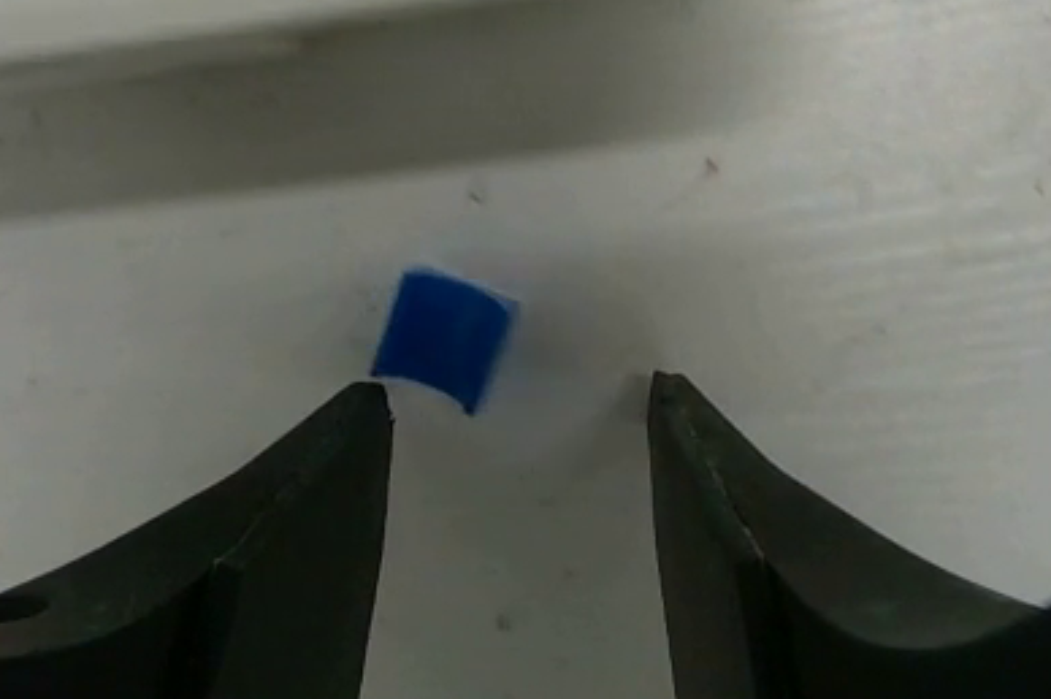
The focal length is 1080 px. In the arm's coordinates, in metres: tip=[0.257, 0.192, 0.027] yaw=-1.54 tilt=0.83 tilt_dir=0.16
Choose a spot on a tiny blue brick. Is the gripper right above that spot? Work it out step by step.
Tiny blue brick: pixel (445, 337)
Spot straight below the gripper: (525, 396)
Gap right in the picture ≈ -0.011 m
Gap up in the picture ≈ 0.008 m
Picture right, in the arm's axes = (cos(yaw), sin(yaw)) = (cos(-1.54), sin(-1.54)) = (0.031, -1.000)
Picture up, in the arm's axes = (-sin(yaw), cos(yaw)) = (1.000, 0.031)
Move = gap right × picture right + gap up × picture up = -0.011 × (0.031, -1.000) + 0.008 × (1.000, 0.031) = (0.008, 0.011) m
Target = tip + move = (0.257, 0.192) + (0.008, 0.011) = (0.265, 0.203) m
Distance to move = √(0.008² + 0.011²) = 0.014 m
Lined up (within 0.02 m)? 0.014 < 0.02, so yes
